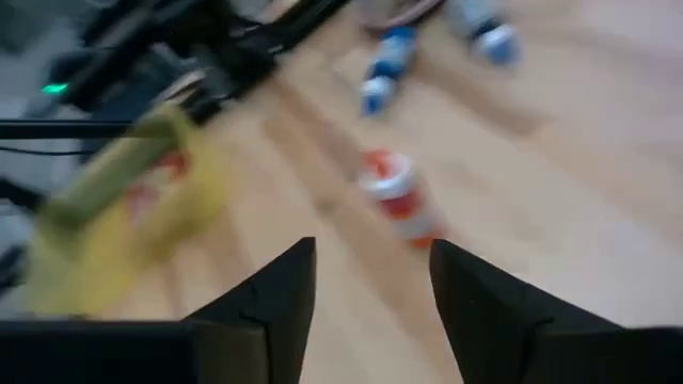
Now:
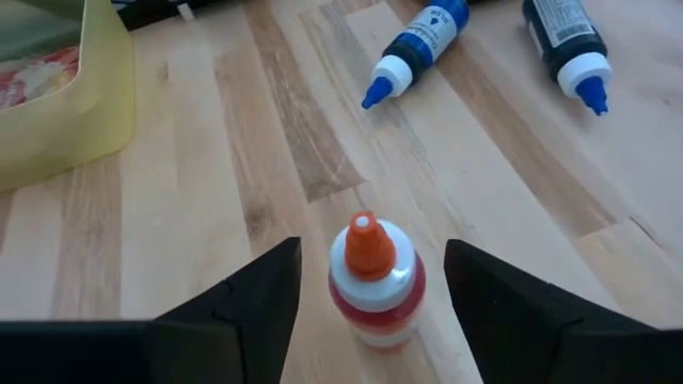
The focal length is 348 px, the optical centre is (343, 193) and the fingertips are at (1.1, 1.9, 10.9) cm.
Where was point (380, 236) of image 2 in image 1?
[391, 164]
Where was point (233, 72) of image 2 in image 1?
[273, 129]
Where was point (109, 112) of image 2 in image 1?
[214, 179]
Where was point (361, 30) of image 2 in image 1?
[347, 70]
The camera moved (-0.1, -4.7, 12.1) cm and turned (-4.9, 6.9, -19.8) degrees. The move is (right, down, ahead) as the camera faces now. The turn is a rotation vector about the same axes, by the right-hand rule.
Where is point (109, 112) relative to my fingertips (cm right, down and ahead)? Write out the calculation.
In image 1: (214, 179)
Lens distortion: small
Without the rotation = (214, 179) rotated by (4.9, -6.9, 19.8) degrees = (181, 95)
Parallax in x = 181 − 109 = 72 px
Pixels from centre = 181 − 343 = -162 px
Depth = (focal length × move right − pixels from centre × move ahead) ÷ parallax = (348 × (-0.1) − (-162) × 12.1) ÷ 72 = (-34.8 − (-1960.2)) ÷ 72 = 1925.4 ÷ 72 = 26.7 cm
Right of the camera ≈ -18.1 cm
Down from the camera ≈ -6.3 cm
Offset = (right, down, depth) − fingertips = (-18.1, -6.3, 26.7) − (1.1, 1.9, 10.9) = (-19.2, -8.2, 15.8) cm
Between the fingers? no
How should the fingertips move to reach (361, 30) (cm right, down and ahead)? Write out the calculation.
In image 1: (347, 70)
Lens distortion: small
Without the rotation = (347, 70) rotated by (4.9, -6.9, 19.8) degrees = (353, 38)
Parallax in x = 353 − 361 = -8 px, too small to triangulate
Depth by eye ≈ 31.6 cm
Right of the camera = (x − centre x) × depth ÷ focal length = (361 − 343) × 31.6 ÷ 348 = 1.6 cm
Down from the camera = (y − centre y) × depth ÷ focal length = (30 − 193) × 31.6 ÷ 348 = -14.8 cm
Offset = (right, down, depth) − fingertips = (1.6, -14.8, 31.6) − (1.1, 1.9, 10.9) = (0.5, -16.7, 20.7) cm
Between the fingers? no
